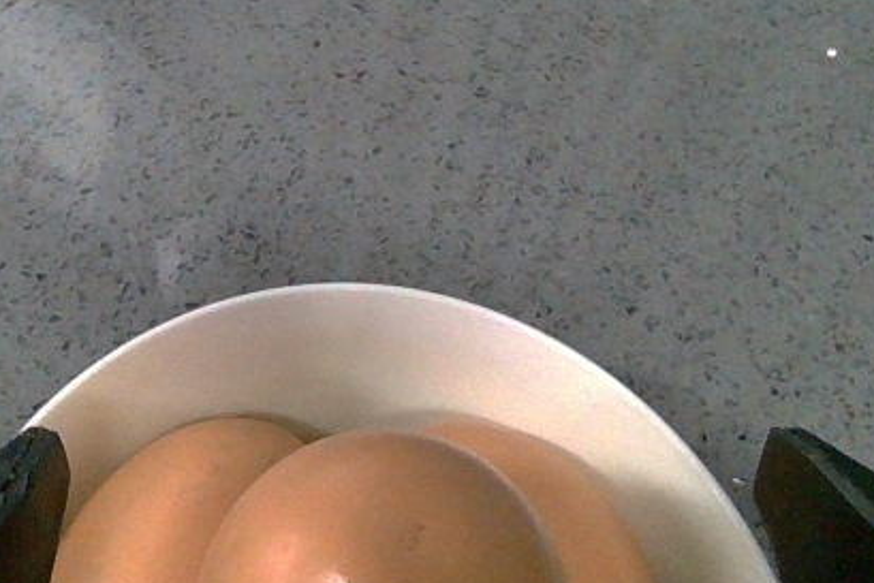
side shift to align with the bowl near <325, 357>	Left 0.8 cm.
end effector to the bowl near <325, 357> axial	3.9 cm.
